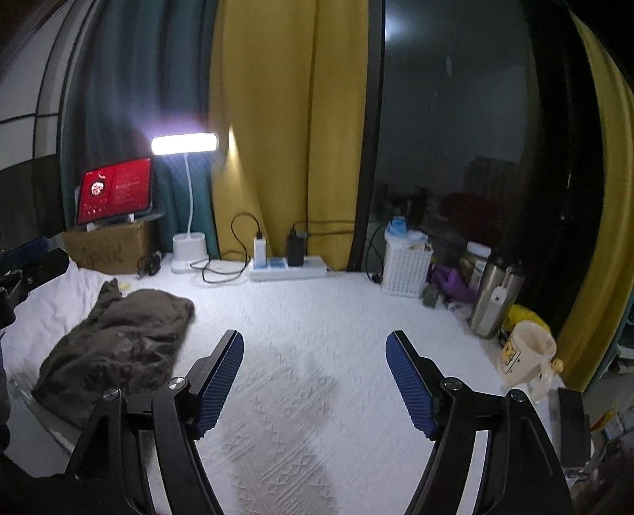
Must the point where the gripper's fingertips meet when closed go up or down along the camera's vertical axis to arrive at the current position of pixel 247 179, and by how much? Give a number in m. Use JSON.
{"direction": "up", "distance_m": 0.248}

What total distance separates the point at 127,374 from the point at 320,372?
0.287 meters

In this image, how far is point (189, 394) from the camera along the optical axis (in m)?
0.069

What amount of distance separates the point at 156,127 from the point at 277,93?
30.1 cm

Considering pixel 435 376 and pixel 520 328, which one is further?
pixel 520 328

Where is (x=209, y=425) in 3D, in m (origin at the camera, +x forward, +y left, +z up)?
(0.068, 0.037, -0.054)

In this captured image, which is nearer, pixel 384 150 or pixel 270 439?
pixel 270 439

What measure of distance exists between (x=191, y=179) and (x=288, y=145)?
0.854 ft

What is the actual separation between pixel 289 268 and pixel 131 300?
1.250 ft

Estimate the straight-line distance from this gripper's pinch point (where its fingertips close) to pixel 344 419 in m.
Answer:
0.218

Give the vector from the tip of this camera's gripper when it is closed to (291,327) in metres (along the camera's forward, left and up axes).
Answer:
(0.313, 0.045, -0.064)

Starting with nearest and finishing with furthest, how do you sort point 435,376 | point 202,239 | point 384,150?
point 435,376
point 384,150
point 202,239

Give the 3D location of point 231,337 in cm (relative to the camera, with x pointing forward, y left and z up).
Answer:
(10.6, 3.9, -3.0)

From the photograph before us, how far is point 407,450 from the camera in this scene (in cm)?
23.0

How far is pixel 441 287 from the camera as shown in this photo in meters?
0.557

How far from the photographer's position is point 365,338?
42.7 centimetres

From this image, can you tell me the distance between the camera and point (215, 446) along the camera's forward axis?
0.220m

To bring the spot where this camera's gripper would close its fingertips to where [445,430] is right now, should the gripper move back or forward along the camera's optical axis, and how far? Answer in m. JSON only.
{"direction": "back", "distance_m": 0.075}

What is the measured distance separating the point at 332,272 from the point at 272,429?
1.482ft

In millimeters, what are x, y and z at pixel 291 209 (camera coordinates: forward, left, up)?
(603, 60, 158)

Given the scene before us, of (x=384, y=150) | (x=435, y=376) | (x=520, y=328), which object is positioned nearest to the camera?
(x=435, y=376)

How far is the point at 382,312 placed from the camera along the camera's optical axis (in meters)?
0.502

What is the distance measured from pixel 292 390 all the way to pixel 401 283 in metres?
0.371

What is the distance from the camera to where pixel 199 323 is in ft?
1.382

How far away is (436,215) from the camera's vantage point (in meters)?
0.640

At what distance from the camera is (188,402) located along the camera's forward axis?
67 mm

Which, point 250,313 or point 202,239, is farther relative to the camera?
point 202,239
